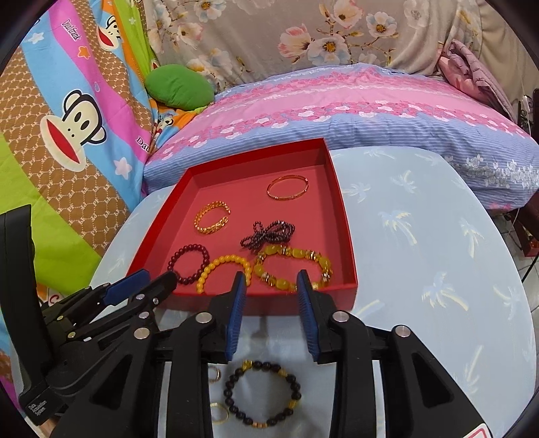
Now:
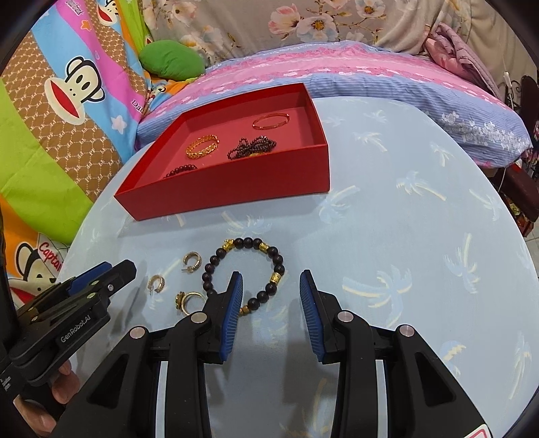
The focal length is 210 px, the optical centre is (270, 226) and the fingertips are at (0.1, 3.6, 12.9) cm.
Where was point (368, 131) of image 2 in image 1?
[396, 210]
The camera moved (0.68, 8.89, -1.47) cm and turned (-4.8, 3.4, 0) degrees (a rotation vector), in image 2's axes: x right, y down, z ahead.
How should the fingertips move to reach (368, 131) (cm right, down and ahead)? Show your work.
Same point in image 1: (396, 210)
Lens distortion: too large to triangulate
Depth by eye ≈ 23.7 cm
Right of the camera ≈ 13.1 cm
Down from the camera ≈ -12.7 cm
Offset = (right, down, depth) − fingertips = (13.1, -12.7, 23.7) − (0.1, 3.6, 12.9) = (13.0, -16.3, 10.8) cm
Would the fingertips close on that exact spot? no
